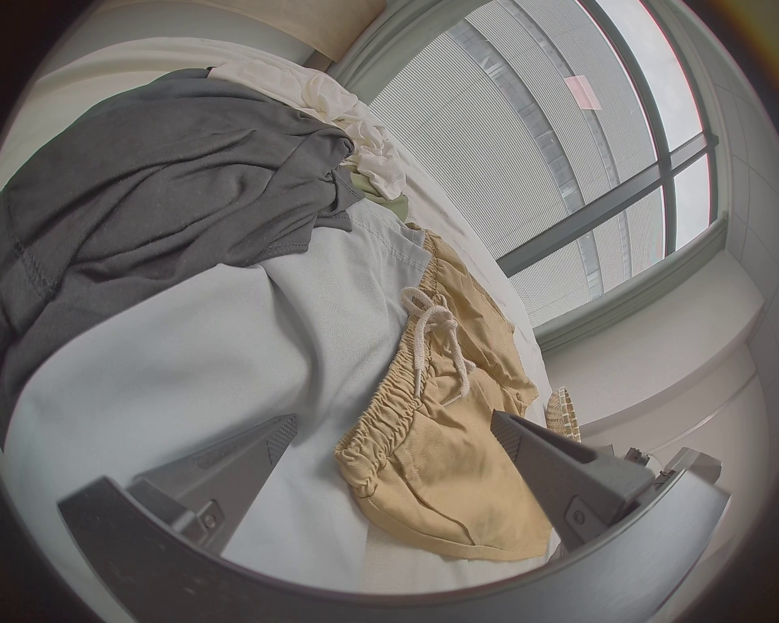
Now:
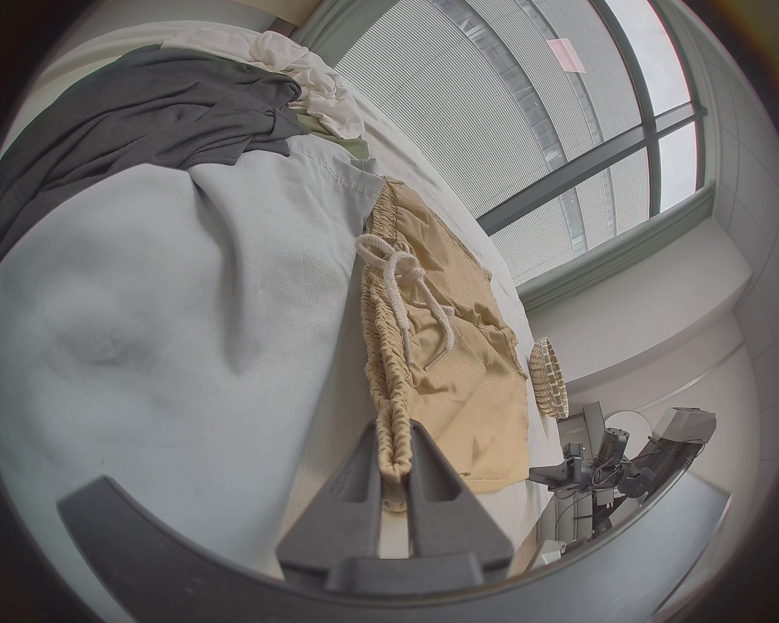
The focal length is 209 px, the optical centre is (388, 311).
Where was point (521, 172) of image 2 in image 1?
[542, 215]
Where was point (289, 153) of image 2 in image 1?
[351, 229]
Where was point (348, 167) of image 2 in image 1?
[401, 239]
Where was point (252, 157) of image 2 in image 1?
[320, 239]
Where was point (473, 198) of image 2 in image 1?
[494, 240]
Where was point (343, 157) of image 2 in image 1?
[395, 225]
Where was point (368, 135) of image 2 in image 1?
[405, 186]
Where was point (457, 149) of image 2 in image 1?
[480, 193]
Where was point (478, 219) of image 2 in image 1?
[499, 261]
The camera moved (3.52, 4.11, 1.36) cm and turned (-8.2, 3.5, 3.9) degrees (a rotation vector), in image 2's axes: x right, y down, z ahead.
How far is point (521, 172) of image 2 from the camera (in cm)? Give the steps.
In image 1: (542, 215)
Lens distortion: too large to triangulate
Depth by eye ≈ 105.8 cm
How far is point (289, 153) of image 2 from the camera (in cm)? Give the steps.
In image 1: (351, 229)
Lens distortion: too large to triangulate
Depth by eye ≈ 13.4 cm
